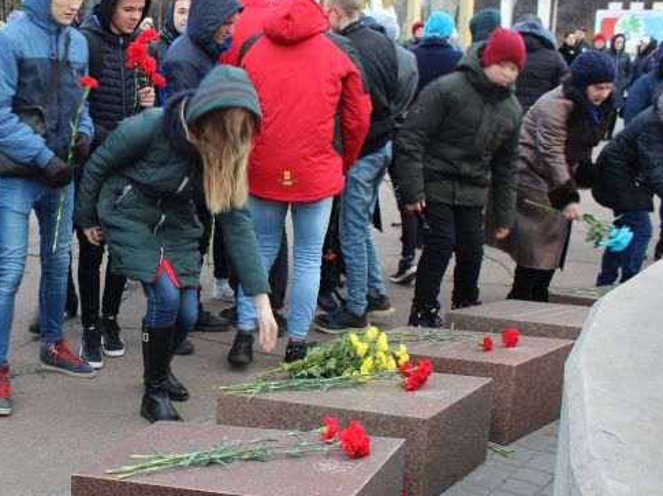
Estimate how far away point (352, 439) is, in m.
2.882
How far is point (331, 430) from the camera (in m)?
3.025
